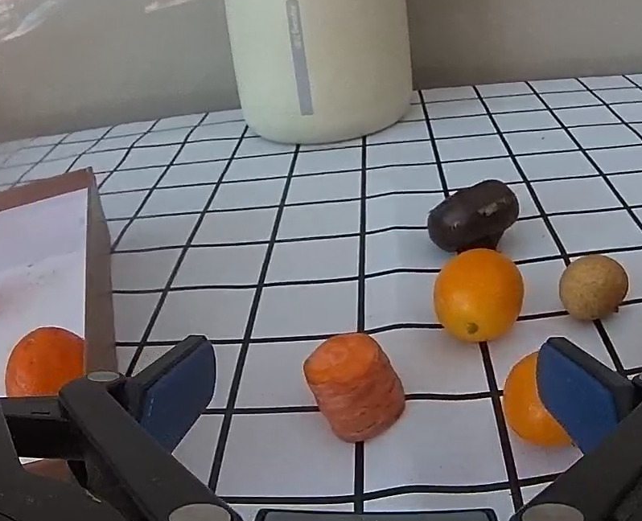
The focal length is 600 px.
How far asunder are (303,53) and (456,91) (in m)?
0.16

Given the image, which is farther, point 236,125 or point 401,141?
point 236,125

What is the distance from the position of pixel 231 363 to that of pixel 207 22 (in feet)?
1.23

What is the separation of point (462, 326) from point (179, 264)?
154 mm

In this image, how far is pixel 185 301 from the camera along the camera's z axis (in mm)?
270

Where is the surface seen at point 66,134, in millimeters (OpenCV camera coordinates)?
(-242, -113, 523)

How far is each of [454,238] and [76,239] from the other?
0.20 metres

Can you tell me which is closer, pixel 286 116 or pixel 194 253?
pixel 194 253

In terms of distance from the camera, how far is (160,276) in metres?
0.29

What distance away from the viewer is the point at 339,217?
12.54 inches

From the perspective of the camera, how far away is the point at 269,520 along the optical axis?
0.211 ft

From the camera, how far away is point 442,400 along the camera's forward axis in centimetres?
19.7

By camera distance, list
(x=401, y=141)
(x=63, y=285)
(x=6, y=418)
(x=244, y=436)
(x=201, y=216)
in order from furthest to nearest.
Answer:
1. (x=401, y=141)
2. (x=201, y=216)
3. (x=63, y=285)
4. (x=244, y=436)
5. (x=6, y=418)

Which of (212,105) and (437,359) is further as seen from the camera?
(212,105)

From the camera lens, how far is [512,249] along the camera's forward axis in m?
0.27

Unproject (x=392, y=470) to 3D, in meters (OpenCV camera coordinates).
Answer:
(0.021, 0.065, 0.175)

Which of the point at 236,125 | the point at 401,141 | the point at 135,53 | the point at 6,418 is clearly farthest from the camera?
the point at 135,53

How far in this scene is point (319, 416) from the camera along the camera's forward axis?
200 mm

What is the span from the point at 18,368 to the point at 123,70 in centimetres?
41.3

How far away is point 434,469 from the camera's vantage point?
6.79 inches

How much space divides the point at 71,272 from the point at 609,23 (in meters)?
0.47

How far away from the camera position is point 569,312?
0.21m

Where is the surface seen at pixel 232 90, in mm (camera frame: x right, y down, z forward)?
(-82, -153, 530)
